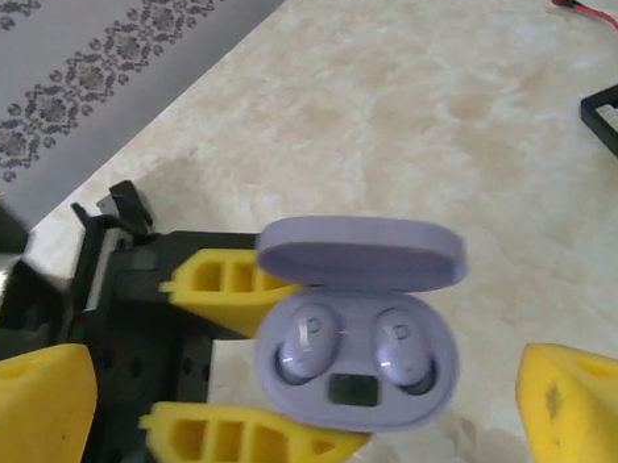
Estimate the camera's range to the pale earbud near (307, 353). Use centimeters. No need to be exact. 15 cm
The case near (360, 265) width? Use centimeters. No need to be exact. 5 cm
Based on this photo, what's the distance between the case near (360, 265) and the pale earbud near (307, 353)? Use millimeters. 29 mm
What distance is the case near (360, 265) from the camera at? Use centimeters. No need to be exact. 14 cm
